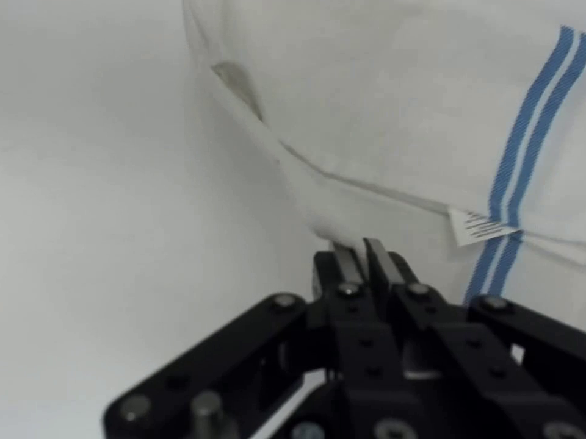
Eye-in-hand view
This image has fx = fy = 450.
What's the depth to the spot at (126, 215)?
0.293 metres
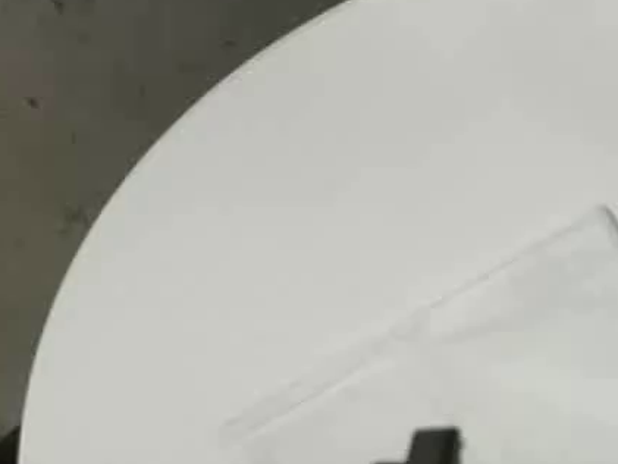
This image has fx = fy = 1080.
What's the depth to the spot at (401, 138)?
0.530 metres
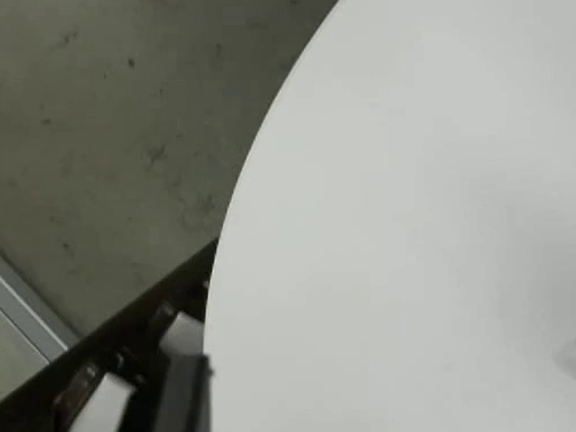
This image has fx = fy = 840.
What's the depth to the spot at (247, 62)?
1.378 metres
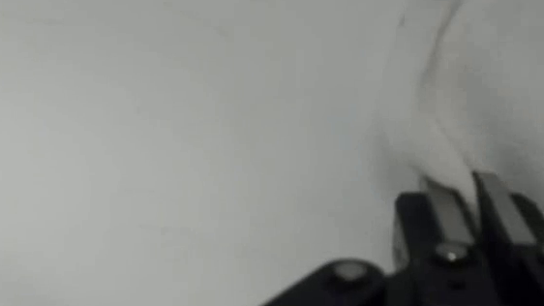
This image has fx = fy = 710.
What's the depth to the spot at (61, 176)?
0.201 metres
